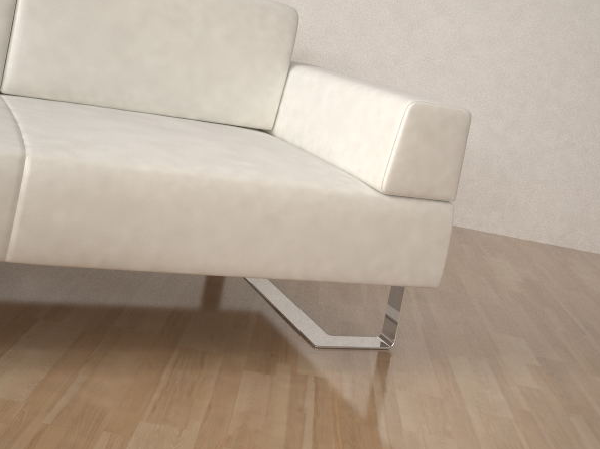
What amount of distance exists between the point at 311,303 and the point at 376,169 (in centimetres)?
59

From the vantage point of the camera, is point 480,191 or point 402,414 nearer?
point 402,414

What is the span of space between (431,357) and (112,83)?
0.99 metres

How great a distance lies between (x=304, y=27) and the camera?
11.7ft

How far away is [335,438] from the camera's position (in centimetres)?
163

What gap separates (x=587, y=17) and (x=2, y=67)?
7.95ft

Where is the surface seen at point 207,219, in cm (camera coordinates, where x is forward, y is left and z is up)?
(169, 17, 1)

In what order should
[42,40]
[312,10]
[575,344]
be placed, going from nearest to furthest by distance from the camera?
[42,40] < [575,344] < [312,10]

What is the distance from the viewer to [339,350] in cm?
204

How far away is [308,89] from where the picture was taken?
2219 millimetres

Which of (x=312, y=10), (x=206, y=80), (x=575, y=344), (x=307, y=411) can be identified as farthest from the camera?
(x=312, y=10)

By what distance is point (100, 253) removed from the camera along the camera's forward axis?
163cm

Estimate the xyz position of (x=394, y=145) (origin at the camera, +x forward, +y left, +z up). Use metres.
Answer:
(1.81, -0.19, 0.16)

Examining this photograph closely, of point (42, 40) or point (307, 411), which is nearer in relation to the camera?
point (307, 411)

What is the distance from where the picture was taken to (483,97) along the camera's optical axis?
3.59m

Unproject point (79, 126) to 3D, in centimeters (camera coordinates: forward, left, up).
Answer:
(178, 44, 19)

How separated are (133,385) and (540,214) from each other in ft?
7.88

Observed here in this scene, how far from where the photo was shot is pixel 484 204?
3.69m

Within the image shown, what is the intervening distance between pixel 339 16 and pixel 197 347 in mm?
1996

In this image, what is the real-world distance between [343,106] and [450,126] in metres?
0.29

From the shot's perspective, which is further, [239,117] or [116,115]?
[239,117]

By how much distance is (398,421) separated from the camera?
1742 millimetres

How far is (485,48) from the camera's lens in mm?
3551
